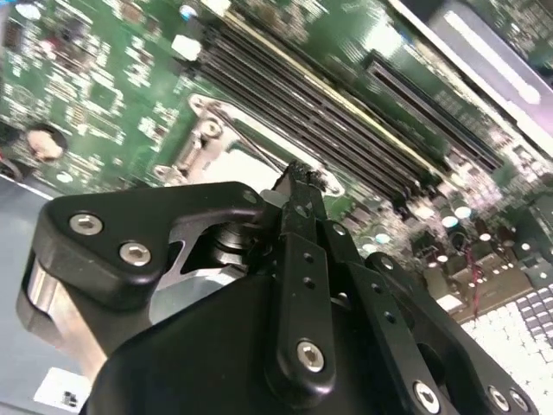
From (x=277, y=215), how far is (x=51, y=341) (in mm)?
72

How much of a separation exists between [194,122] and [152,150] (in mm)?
36

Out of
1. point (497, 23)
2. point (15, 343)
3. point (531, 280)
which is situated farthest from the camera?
point (531, 280)

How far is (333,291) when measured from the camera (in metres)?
0.100

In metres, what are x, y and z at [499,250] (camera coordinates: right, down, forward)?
(0.140, 0.028, 0.211)

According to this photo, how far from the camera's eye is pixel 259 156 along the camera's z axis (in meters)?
0.192

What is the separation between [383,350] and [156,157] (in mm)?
176

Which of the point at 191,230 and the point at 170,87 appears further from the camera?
the point at 170,87

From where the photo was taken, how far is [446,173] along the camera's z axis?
6.82 inches

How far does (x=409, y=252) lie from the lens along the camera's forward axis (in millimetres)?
235

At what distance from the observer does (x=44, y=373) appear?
6.81 inches

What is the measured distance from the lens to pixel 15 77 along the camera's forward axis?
0.184m

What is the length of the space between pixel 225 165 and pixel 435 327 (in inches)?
5.42

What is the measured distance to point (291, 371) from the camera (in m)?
0.058

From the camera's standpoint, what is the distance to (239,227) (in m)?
0.107

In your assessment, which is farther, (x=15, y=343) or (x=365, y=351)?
(x=15, y=343)

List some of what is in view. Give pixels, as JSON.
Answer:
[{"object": "thin wire lever", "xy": [251, 143]}]

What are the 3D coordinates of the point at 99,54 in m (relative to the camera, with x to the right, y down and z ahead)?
(-0.088, -0.077, 0.171)
